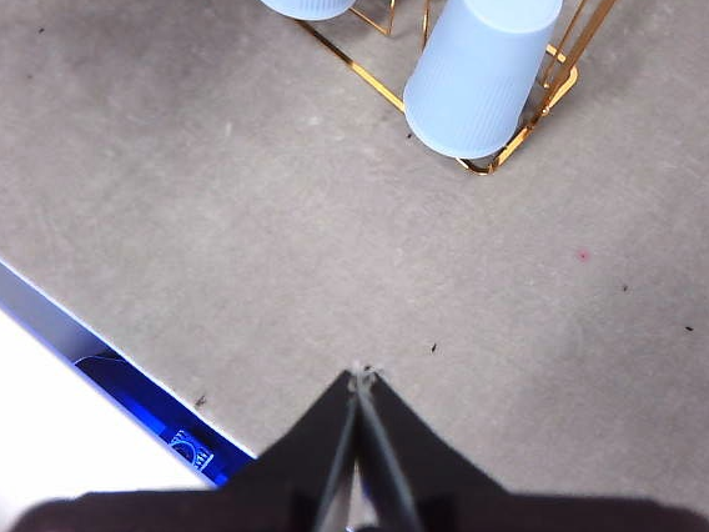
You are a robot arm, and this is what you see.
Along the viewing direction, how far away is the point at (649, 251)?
Approximately 0.420 meters
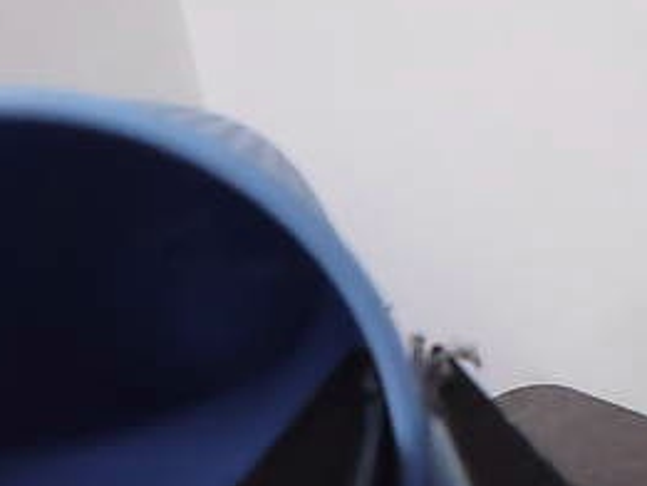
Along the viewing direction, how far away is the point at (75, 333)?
Approximately 0.190 meters
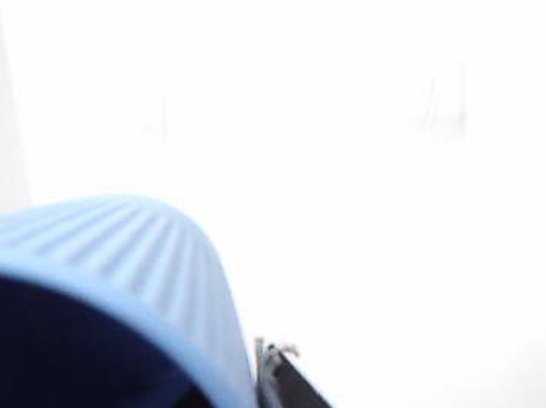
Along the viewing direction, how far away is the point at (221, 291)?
Approximately 0.170 meters
